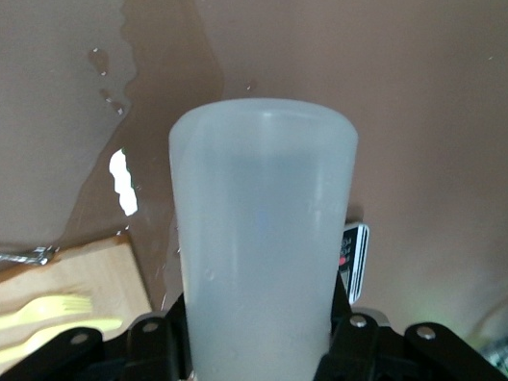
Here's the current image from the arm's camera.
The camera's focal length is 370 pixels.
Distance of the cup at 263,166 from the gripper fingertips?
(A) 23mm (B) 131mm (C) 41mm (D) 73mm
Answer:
(D) 73mm
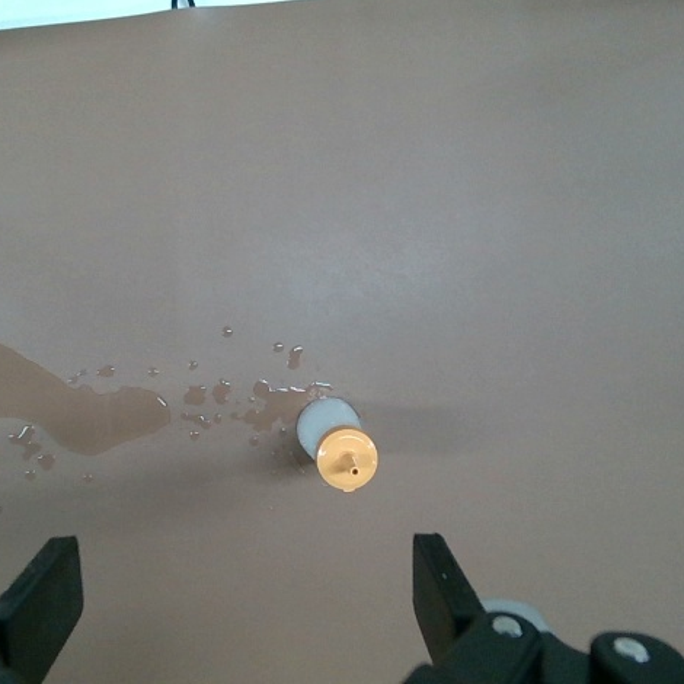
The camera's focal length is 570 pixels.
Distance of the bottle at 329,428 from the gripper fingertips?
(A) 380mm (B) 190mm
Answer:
(A) 380mm
